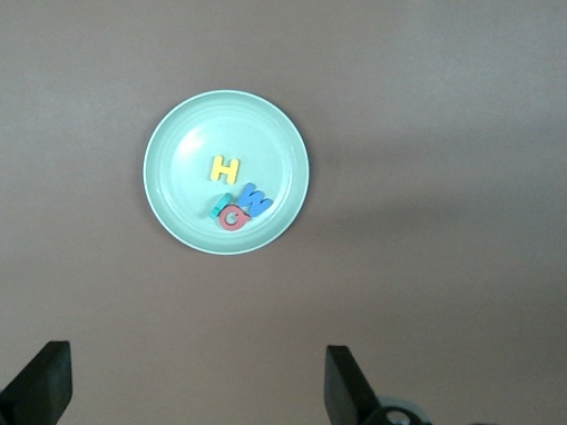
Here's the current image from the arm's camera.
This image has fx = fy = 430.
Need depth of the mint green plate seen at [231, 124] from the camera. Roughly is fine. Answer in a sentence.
The distance between the camera and the mint green plate seen at [231, 124] comes out to 53 centimetres.

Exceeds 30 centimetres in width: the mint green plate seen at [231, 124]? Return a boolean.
False

